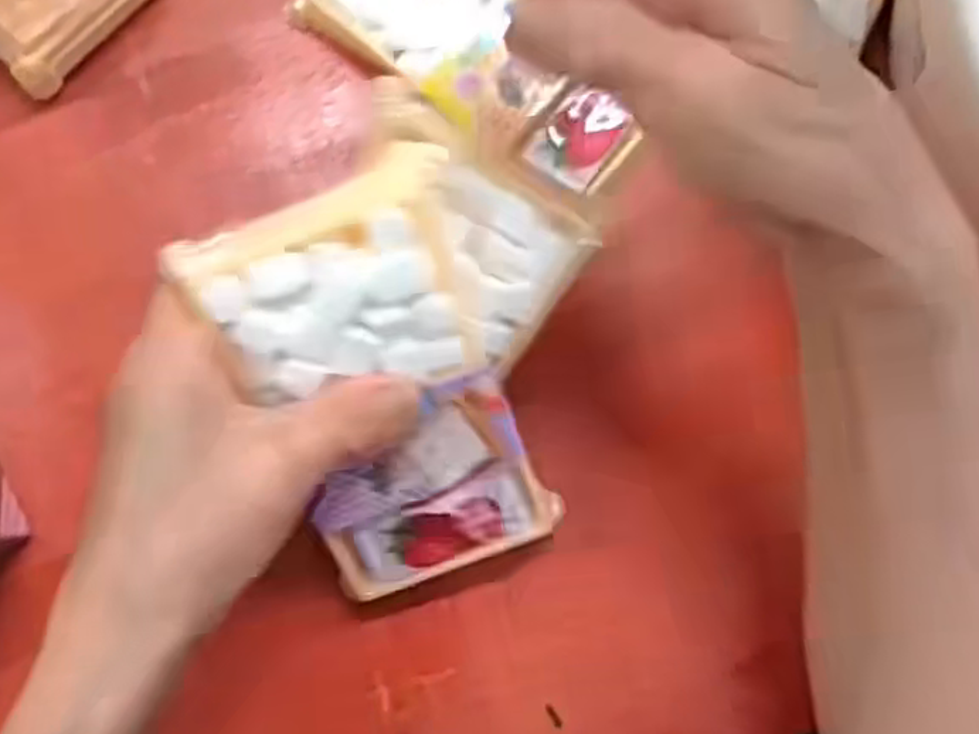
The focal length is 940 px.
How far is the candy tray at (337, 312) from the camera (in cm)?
27.8
